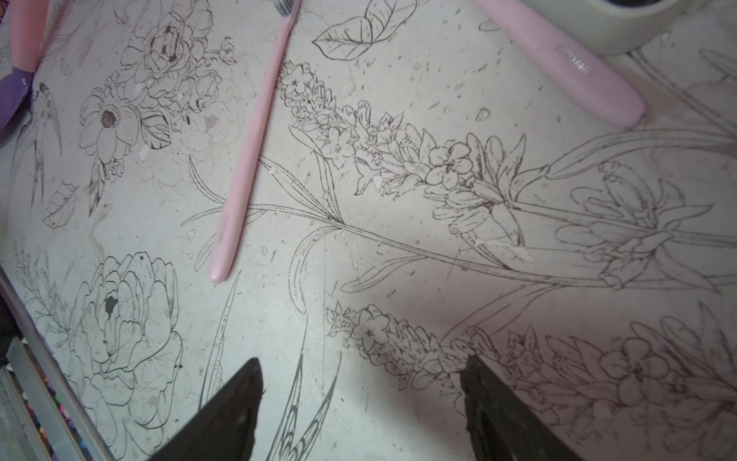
In the pointing direction, the distance still to close between the jaws and the pink toothbrush at <574, 68> is 7 centimeters.
For the TCP to aim directly at the pink toothbrush at <574, 68>, the required in-plane correction is 9 centimeters right and 9 centimeters up.
